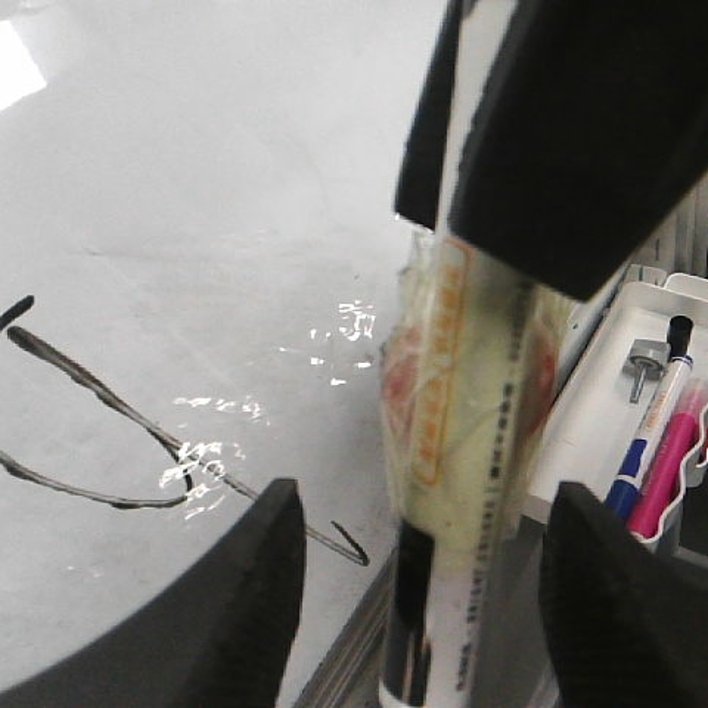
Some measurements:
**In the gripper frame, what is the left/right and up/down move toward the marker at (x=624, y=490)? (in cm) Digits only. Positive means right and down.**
12.0, 16.6

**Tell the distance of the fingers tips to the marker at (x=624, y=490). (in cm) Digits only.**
33.4

